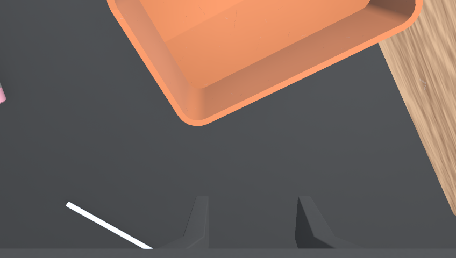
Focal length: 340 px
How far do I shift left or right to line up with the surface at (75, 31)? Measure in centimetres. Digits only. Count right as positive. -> -10.3
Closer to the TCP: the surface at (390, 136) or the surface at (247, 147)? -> surface at (247, 147)
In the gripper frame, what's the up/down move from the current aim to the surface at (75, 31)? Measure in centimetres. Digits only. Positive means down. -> -6.2
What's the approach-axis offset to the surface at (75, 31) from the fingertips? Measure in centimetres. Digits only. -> 10.8
